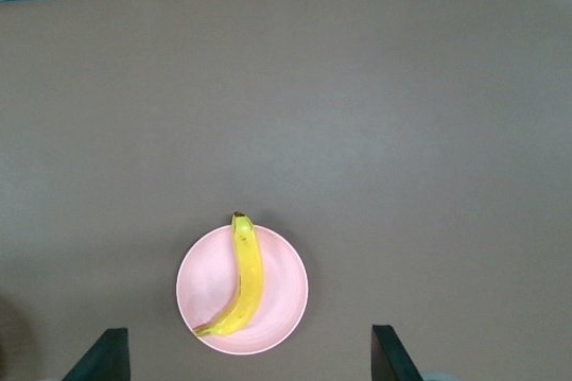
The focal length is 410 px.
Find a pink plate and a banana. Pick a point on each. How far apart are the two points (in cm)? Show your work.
Pink plate: pixel (207, 275), depth ≈ 62.9 cm
Banana: pixel (243, 307), depth ≈ 60.2 cm
Offset in the image plane ≈ 7.0 cm
Depth offset = 62.9 - 60.2 = 2.7 cm
Straight-line distance = sqrt(offset in the image plane^2 + depth offset^2) = sqrt(7.0^2 + 2.7^2) = 7.5 cm
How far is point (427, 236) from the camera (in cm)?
64.6
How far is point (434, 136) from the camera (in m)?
0.646
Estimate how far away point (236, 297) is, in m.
0.611
